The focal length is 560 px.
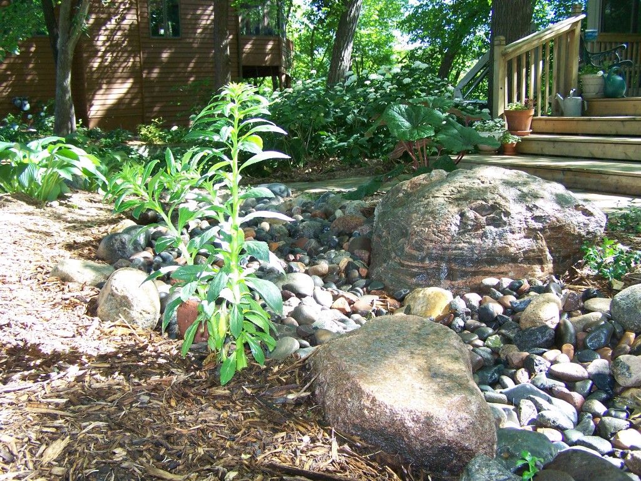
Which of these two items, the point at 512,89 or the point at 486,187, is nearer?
the point at 486,187

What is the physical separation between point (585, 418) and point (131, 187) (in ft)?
7.46

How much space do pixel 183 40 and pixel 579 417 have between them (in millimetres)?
16033

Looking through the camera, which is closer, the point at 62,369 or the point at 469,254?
the point at 62,369

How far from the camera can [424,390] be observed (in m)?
2.02

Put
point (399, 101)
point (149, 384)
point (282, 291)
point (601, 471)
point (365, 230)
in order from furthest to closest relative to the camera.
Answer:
point (399, 101) > point (365, 230) > point (282, 291) > point (149, 384) > point (601, 471)

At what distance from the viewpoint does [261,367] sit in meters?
2.39

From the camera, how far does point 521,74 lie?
765cm

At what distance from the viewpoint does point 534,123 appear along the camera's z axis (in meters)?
7.52

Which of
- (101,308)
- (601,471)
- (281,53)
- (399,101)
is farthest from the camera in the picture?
(281,53)

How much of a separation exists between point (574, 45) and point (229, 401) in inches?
299

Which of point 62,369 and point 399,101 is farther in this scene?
point 399,101

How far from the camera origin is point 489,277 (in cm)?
354

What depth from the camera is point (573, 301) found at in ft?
10.5

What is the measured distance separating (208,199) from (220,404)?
827 millimetres

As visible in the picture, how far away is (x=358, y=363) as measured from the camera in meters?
2.17

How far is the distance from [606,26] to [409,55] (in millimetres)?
11520

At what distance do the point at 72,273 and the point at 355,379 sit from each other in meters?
2.14

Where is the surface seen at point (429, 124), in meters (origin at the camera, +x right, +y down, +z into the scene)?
(0.88, -0.95, 4.55)

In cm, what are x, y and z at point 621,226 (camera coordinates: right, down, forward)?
(215, -10, 398)

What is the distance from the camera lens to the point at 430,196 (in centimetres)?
373

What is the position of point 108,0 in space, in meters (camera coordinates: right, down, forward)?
(-4.54, -5.13, 11.95)

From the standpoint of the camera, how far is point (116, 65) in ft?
50.0
